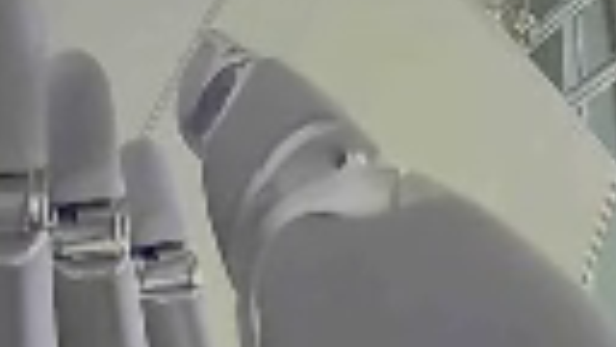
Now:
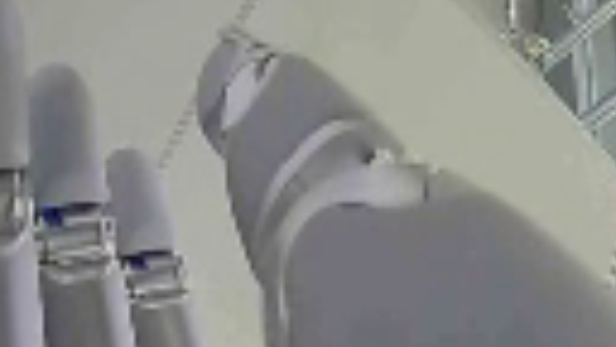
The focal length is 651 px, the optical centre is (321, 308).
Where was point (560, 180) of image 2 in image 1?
[542, 155]
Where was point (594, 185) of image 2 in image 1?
[577, 163]
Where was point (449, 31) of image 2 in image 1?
[434, 4]
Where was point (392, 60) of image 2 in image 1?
[376, 31]
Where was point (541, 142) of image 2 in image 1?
[524, 116]
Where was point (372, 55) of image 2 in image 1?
[357, 26]
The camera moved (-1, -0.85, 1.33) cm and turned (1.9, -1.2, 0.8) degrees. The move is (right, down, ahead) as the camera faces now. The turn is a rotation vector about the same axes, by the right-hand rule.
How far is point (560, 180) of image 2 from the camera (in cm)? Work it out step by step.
Same point in image 1: (542, 155)
Lens distortion: too large to triangulate
Depth ≈ 149.3 cm
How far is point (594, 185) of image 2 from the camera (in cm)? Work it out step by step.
Same point in image 1: (577, 163)
Lens distortion: too large to triangulate
Depth ≈ 151.5 cm
